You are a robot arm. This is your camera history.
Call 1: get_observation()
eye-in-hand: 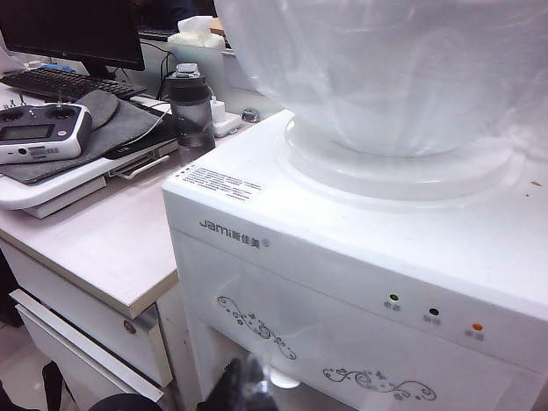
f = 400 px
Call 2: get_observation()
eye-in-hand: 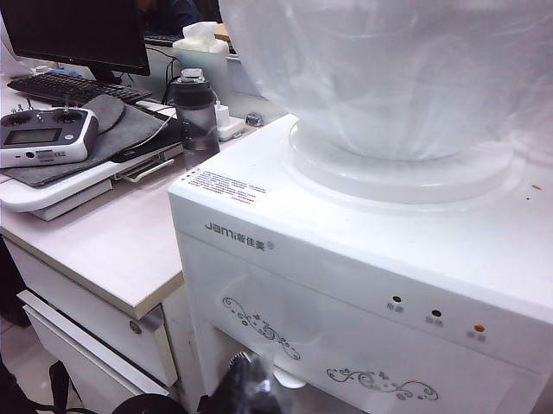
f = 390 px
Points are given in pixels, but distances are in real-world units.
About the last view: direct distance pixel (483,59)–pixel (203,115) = 0.564 m.
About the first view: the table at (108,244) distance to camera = 0.607 m.
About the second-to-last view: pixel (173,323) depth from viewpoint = 0.575 m.
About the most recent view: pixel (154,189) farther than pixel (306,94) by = 0.485 m.
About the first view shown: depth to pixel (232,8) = 0.269 m.
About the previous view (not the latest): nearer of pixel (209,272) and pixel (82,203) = Pixel (209,272).
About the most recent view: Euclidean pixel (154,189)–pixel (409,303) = 0.608 m.
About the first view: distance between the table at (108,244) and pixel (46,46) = 0.730 m.
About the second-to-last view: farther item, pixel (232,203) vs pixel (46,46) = Pixel (46,46).
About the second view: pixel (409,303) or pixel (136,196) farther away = Pixel (136,196).
